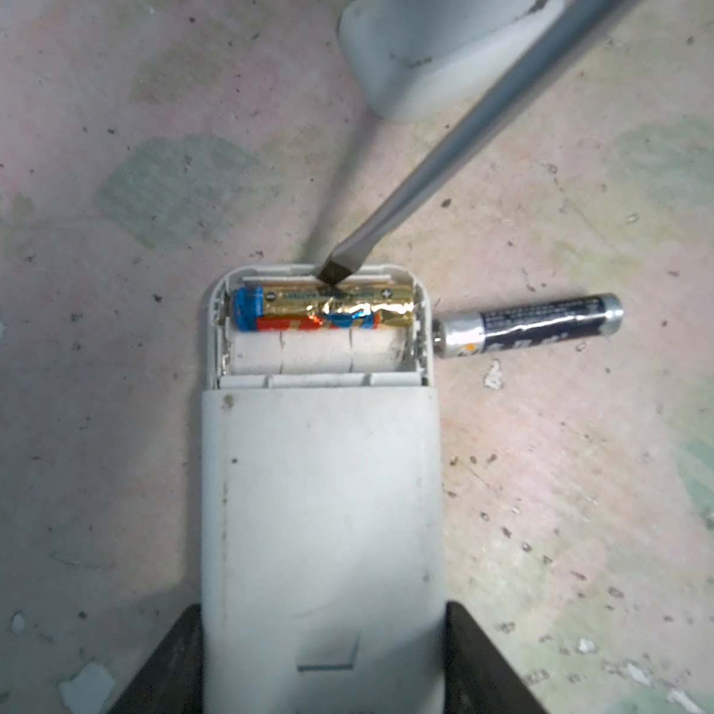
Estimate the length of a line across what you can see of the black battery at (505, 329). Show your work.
Actual span ~ 4.4 cm
Edge pixels: (435, 340), (622, 311)
Span in pixels = sqrt((622 - 435)**2 + (340 - 311)**2) = 189 px
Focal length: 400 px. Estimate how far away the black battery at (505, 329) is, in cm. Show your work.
Distance from the camera = focal length * actual span / span in pixels = 400 * 4.4 / 189 = 9.3 cm
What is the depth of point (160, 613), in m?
0.10
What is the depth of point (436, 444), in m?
0.09
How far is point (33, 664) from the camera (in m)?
0.10
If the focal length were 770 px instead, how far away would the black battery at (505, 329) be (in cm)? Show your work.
Distance from the camera = focal length * actual span / span in pixels = 770 * 4.4 / 189 = 17.9 cm
